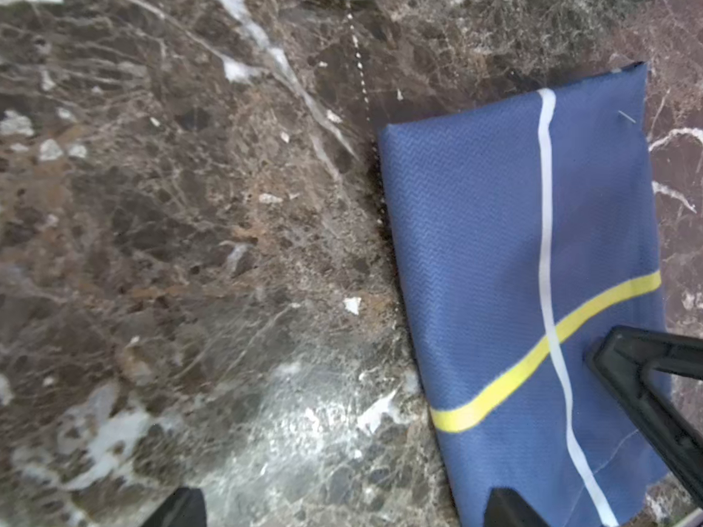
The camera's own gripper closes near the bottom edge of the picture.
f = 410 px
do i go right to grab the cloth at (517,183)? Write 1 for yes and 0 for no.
1
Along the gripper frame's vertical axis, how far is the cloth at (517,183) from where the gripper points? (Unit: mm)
Shift 44 millimeters up.
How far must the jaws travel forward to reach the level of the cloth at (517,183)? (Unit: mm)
It's 104 millimeters.
